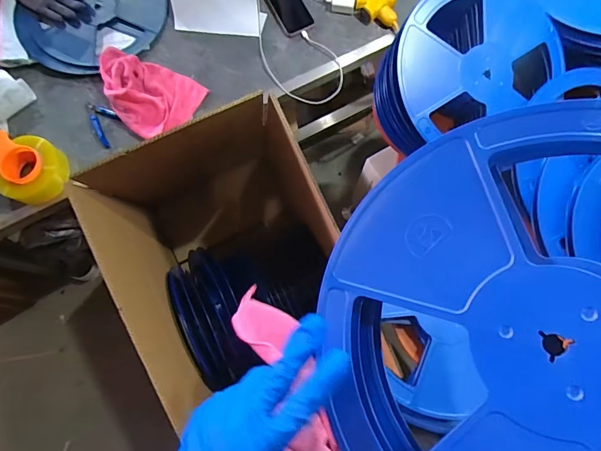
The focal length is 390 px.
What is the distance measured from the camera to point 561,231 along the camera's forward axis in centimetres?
67.7

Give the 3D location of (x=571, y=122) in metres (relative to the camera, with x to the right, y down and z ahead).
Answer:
(0.185, -0.070, 0.270)

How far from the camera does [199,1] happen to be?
942 millimetres

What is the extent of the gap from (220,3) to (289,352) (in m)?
0.92

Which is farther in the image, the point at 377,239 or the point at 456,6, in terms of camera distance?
the point at 456,6

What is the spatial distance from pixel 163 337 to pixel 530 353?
2.186 feet

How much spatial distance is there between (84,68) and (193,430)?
87.4cm

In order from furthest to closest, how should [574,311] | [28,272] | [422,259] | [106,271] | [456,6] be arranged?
1. [28,272]
2. [456,6]
3. [106,271]
4. [422,259]
5. [574,311]

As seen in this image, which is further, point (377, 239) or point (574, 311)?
point (377, 239)

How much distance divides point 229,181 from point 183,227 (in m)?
0.22

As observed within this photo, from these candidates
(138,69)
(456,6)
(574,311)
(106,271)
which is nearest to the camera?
(574,311)

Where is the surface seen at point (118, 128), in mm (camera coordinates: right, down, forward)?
(-397, -211, 856)

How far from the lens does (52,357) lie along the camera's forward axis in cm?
123.8

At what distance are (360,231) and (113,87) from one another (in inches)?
30.14

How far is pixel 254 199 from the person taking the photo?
1.17 metres

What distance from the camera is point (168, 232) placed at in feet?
3.83

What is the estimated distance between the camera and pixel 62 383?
1219 mm

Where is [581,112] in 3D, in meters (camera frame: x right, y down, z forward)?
(0.189, -0.076, 0.267)

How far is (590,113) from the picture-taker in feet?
0.87

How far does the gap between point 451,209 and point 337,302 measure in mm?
117

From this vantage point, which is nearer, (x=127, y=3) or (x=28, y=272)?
(x=127, y=3)

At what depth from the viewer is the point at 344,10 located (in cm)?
93.4

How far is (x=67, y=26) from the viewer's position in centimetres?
89.7
